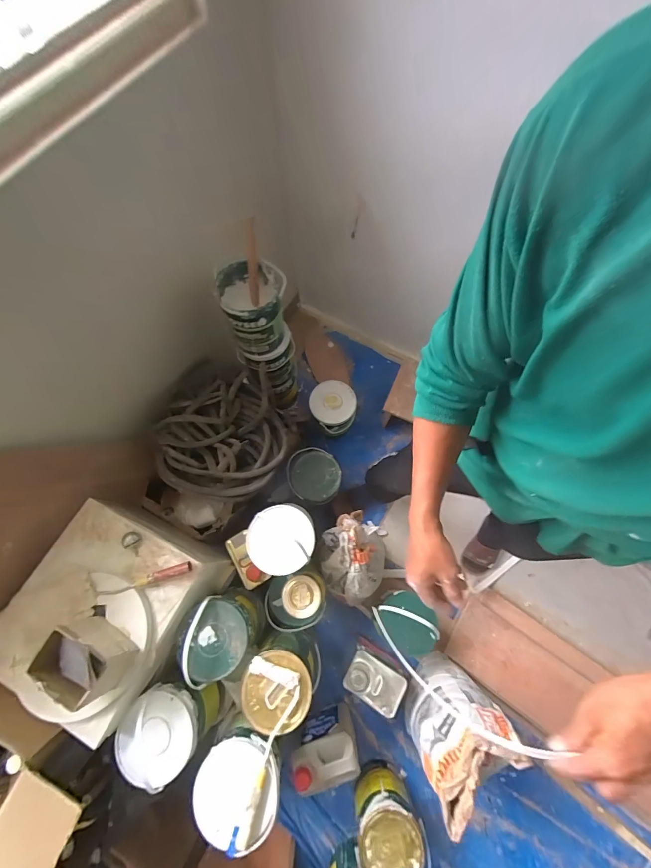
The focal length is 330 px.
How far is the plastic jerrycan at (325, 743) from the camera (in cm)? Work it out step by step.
Opposite edges: (326, 707), (326, 791)
True span ≈ 26.7 cm
Span in pixels = 791 - 707 = 84 px
Distance from the camera = focal length * true span / span in pixels = 330 * 26.7 / 84 = 104.9 cm
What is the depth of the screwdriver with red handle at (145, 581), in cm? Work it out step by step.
Opposite edges: (96, 592), (193, 568)
True span ≈ 23.6 cm
Span in pixels = sqrt((193 - 96)^2 + (592 - 568)^2) = 100 px
Distance from the camera = focal length * true span / span in pixels = 330 * 23.6 / 100 = 77.9 cm
